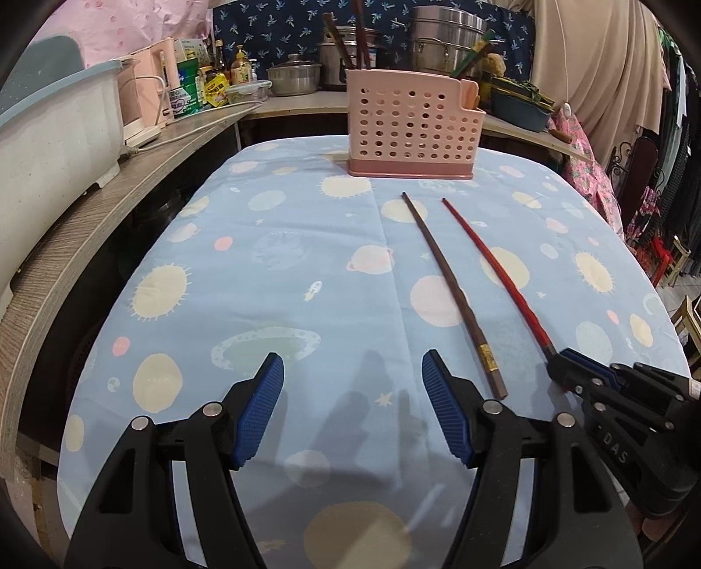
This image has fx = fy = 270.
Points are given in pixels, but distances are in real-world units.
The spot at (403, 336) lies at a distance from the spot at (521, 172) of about 0.428 metres.
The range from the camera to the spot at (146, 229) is 0.414 metres.
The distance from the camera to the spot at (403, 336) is 0.174 metres.
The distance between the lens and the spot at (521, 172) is 0.393 metres.
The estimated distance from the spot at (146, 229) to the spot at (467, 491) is 0.604 metres.
